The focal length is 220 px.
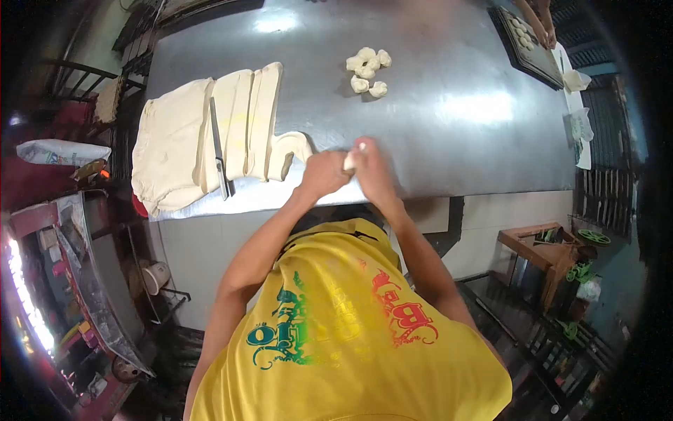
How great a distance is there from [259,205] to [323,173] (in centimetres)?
26.1

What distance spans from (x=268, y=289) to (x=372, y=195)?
24.5 centimetres

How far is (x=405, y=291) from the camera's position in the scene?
24.9 centimetres

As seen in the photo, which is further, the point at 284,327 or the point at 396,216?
the point at 396,216

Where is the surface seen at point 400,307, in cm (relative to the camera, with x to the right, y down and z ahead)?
(8.5, 10.7, 21.5)

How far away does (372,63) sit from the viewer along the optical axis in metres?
0.472

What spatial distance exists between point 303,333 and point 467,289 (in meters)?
1.643

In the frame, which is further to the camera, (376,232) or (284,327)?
(376,232)

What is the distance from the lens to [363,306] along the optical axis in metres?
0.224

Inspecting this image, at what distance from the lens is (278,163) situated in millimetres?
519

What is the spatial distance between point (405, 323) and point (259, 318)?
169 millimetres

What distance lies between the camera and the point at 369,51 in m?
0.474

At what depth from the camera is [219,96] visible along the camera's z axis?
1.626 feet

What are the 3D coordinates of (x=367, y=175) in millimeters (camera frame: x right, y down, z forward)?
(77, -69, 394)

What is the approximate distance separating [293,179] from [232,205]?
7.65 inches

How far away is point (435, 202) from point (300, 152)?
48.87 inches

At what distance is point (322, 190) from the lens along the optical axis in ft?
1.305

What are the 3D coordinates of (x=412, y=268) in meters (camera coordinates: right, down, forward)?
(0.170, 0.110, 0.388)

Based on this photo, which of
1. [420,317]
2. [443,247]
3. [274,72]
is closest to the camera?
[420,317]

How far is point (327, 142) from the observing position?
546 millimetres

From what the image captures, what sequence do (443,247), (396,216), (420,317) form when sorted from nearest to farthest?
(420,317), (396,216), (443,247)

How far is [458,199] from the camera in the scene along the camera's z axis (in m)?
1.417

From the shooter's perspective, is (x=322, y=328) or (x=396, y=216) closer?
(x=322, y=328)
